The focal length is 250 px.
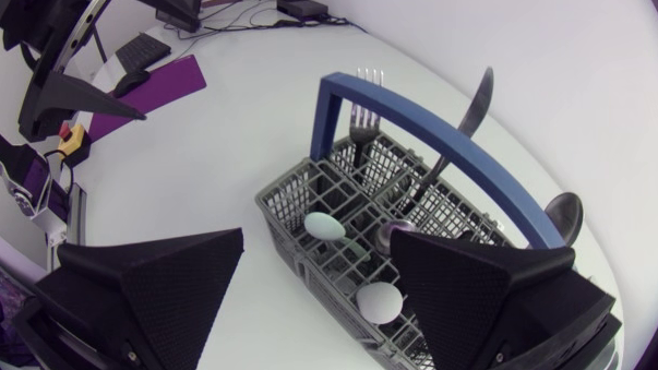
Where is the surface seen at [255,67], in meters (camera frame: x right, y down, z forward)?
(-0.181, -0.293, 0.550)

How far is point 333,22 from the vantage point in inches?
29.51

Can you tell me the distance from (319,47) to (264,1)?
2.413 ft

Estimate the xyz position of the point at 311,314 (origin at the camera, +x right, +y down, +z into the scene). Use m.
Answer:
(-0.018, 0.147, 0.253)

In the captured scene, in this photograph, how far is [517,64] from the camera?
38.6 centimetres

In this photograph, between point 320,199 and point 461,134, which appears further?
point 320,199

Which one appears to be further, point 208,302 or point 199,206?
point 199,206

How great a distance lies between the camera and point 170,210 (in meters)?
0.311

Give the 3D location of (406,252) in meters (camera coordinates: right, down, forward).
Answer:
(0.030, 0.026, 0.091)

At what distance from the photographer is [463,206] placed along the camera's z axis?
0.681 ft

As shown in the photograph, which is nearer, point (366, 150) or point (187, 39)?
point (366, 150)

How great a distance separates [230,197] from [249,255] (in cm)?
9.4

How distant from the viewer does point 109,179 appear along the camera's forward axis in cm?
32.7

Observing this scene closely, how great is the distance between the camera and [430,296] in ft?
0.233

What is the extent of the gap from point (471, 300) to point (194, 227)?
33.3cm

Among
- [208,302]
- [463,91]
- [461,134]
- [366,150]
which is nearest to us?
[208,302]

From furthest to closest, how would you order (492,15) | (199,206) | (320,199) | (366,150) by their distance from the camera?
(492,15), (199,206), (366,150), (320,199)

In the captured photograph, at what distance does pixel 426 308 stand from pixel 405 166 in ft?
0.589

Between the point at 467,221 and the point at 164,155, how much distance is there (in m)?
0.458

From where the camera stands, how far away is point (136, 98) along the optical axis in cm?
46.6

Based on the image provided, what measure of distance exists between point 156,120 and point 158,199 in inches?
8.48

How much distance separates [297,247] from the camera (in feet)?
0.576

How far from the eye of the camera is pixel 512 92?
43.4 cm
